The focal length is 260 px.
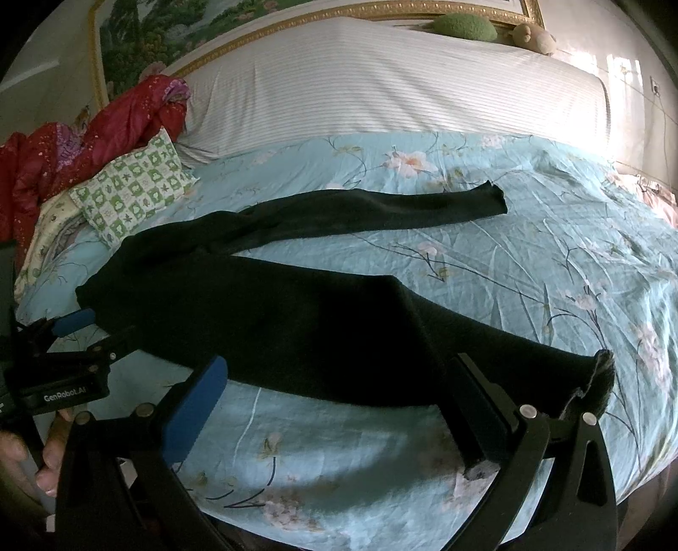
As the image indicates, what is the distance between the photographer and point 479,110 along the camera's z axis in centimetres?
47.7

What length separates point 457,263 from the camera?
0.793 feet

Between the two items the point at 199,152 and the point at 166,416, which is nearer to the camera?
the point at 166,416

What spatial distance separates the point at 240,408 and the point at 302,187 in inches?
15.69

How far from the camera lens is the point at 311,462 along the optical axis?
0.132 metres

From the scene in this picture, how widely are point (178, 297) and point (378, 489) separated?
0.282 meters

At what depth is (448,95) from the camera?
18.74 inches

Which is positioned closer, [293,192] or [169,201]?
[293,192]

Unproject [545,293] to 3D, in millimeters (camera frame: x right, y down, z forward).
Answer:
(184, 12, 176)

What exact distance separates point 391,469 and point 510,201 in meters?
0.375

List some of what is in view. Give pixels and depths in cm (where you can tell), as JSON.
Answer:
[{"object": "frayed cuff", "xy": [602, 377]}, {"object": "white striped bolster", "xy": [381, 85], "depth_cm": 49.6}]

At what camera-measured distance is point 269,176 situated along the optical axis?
0.542m

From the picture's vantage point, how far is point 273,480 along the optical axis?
0.125 meters

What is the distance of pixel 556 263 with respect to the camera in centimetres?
19.7

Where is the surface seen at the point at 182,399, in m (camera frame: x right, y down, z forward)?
(-0.052, 0.040, 0.070)

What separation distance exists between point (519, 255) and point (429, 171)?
0.940 feet

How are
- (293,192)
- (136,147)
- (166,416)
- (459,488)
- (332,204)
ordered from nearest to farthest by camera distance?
(166,416)
(459,488)
(332,204)
(293,192)
(136,147)

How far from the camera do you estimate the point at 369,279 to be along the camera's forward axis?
23.2 cm
